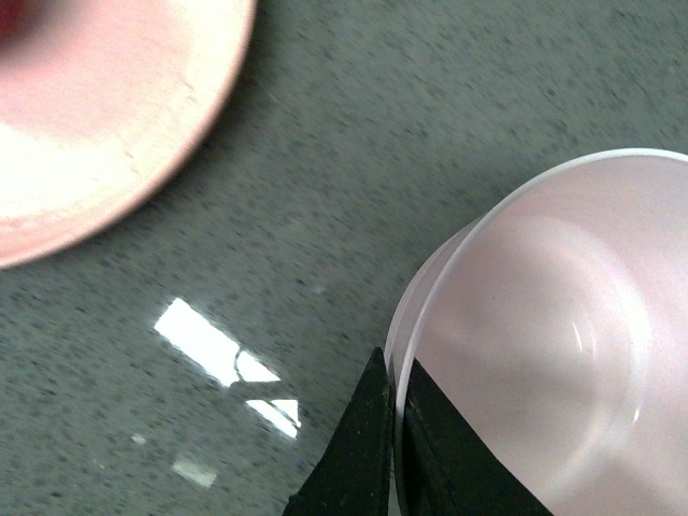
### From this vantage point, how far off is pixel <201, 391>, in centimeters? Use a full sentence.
Relative to the camera, pixel <201, 391> sits at a depth of 16.6 cm.

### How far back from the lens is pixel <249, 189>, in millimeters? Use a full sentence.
Along the camera's viewing axis, pixel <249, 189> is 175 mm out.

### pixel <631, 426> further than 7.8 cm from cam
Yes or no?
Yes.

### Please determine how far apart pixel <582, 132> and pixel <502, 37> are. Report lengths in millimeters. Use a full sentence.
Pixel <502, 37> lies at a distance from pixel <582, 132> of about 54 mm.

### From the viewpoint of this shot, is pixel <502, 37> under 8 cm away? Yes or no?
No.

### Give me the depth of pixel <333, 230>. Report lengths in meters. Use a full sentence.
In this image, the depth of pixel <333, 230> is roughly 0.173 m.

